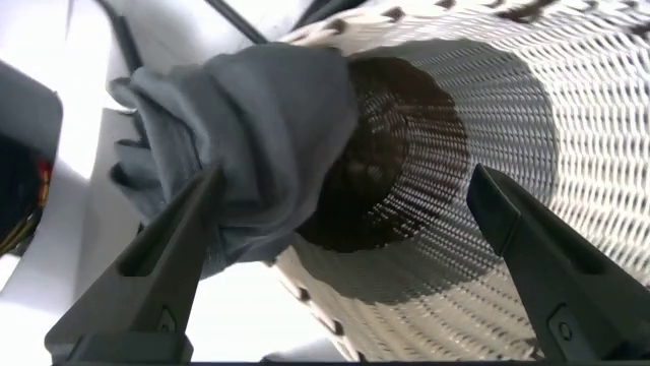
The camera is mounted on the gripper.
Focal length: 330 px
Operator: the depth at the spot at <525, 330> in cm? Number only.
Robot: 32.3
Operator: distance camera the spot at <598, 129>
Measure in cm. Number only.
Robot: 38.9
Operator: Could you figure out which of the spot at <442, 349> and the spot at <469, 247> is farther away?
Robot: spot at <469, 247>
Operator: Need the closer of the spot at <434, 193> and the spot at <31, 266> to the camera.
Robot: spot at <31, 266>
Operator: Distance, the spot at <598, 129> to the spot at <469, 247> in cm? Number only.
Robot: 22.5
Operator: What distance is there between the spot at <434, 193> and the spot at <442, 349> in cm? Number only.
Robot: 36.3
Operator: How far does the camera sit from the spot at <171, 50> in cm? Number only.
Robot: 51.5
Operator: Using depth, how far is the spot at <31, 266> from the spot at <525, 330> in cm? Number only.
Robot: 47.3
